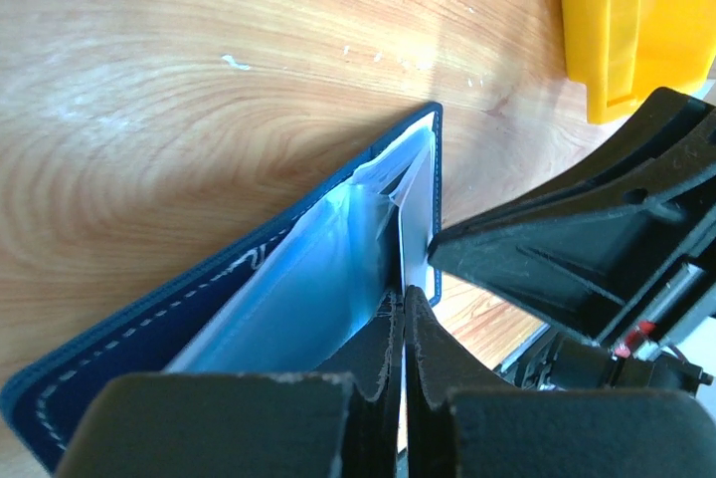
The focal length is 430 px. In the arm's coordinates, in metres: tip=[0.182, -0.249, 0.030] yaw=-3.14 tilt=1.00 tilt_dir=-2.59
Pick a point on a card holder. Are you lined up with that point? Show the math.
Card holder: at (134, 343)
Going straight down, the gripper lands at: (365, 278)
Offset right in the picture ~ -0.076 m
Offset up in the picture ~ 0.014 m (as if seen from straight overhead; perspective puts the point's pixel below the landing spot)
Picture right, in the arm's axes = (cos(yaw), sin(yaw)) = (cos(-3.14), sin(-3.14)) = (-1.000, -0.002)
Picture up, in the arm's axes = (-sin(yaw), cos(yaw)) = (0.002, -1.000)
Move = offset right * picture right + offset up * picture up = -0.076 * (-1.000, -0.002) + 0.014 * (0.002, -1.000) = (0.076, -0.014) m
New position = tip + move = (0.182, -0.249) + (0.076, -0.014) = (0.258, -0.263) m
Distance to move = sqrt(0.076**2 + (-0.014)**2) = 0.077 m
Lined up (within 0.02 m)? 0.077 >= 0.02, so no
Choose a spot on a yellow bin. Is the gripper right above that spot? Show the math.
Yellow bin: at (632, 32)
Going straight down, the gripper lands at: (365, 278)
Offset right in the picture ~ 0.169 m
Offset up in the picture ~ 0.088 m
Picture right, in the arm's axes = (cos(yaw), sin(yaw)) = (cos(-3.14), sin(-3.14)) = (-1.000, -0.002)
Picture up, in the arm's axes = (-sin(yaw), cos(yaw)) = (0.002, -1.000)
Move = offset right * picture right + offset up * picture up = 0.169 * (-1.000, -0.002) + 0.088 * (0.002, -1.000) = (-0.169, -0.088) m
New position = tip + move = (0.182, -0.249) + (-0.169, -0.088) = (0.013, -0.337) m
Distance to move = sqrt((-0.169)**2 + (-0.088)**2) = 0.191 m
Lined up (within 0.02 m)? 0.191 >= 0.02, so no
